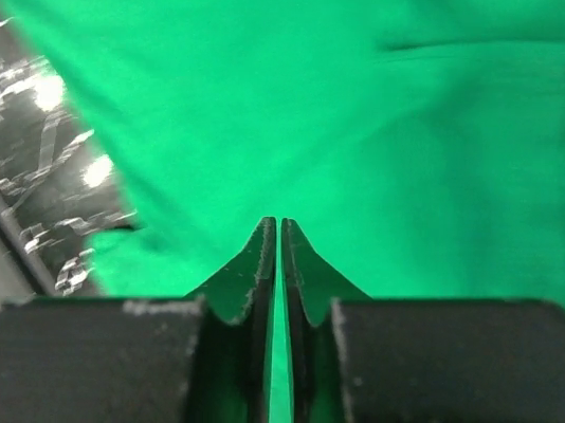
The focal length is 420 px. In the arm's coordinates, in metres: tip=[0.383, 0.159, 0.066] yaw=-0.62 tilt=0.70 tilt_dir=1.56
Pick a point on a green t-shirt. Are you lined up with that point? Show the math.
Green t-shirt: pixel (389, 81)
Where the gripper would land if it went straight down: (331, 179)
Error right in the picture ~ 0.025 m
Error up in the picture ~ 0.047 m
Picture right, in the arm's axes = (cos(yaw), sin(yaw)) = (cos(-0.62), sin(-0.62)) = (0.814, -0.581)
Picture up, in the arm's axes = (-sin(yaw), cos(yaw)) = (0.581, 0.814)
Move = error right * picture right + error up * picture up = 0.025 * (0.814, -0.581) + 0.047 * (0.581, 0.814) = (0.048, 0.024) m
New position = tip + move = (0.383, 0.159) + (0.048, 0.024) = (0.431, 0.183) m
Distance to move = sqrt(0.048**2 + 0.024**2) = 0.054 m
Lined up (within 0.02 m)? 0.054 >= 0.02, so no
